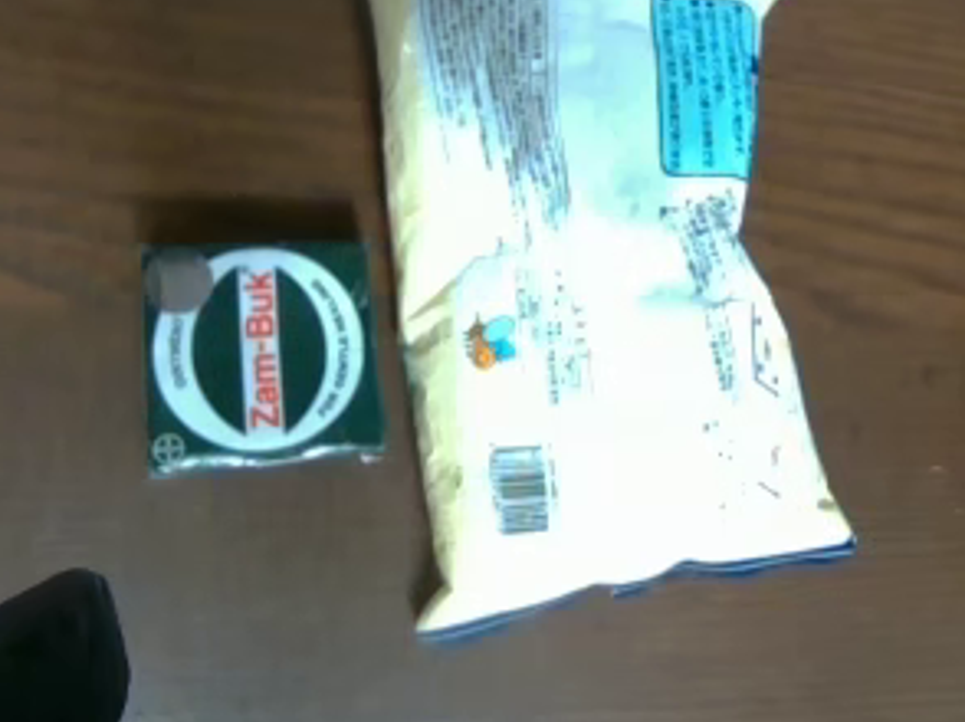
from the camera's view, the small green square Zam-Buk tin seen at (260, 310) is, relative to the snack bag seen at (625, 470), on the left.
Looking at the image, the small green square Zam-Buk tin seen at (260, 310) is positioned relative to the snack bag seen at (625, 470) in this vertical direction: up.
